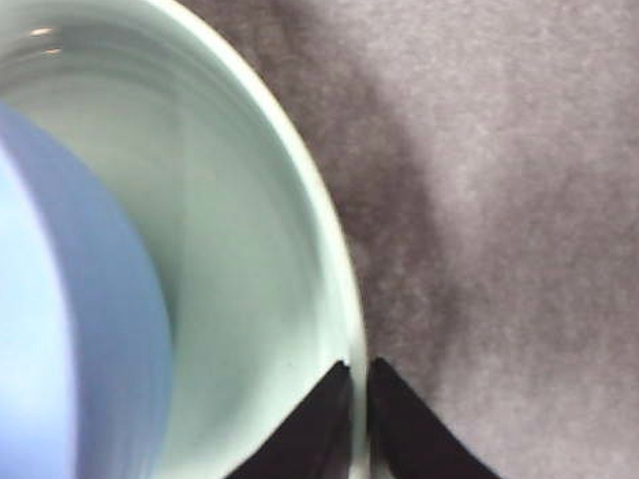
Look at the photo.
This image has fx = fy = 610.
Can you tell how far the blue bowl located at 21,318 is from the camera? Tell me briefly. About 18.4 centimetres from the camera.
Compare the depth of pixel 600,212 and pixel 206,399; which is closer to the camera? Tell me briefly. Pixel 600,212, I think.
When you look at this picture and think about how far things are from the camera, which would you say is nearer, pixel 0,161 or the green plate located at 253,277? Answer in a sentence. Pretty sure it's pixel 0,161.
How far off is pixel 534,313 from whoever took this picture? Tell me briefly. Looks like 13.0 centimetres.
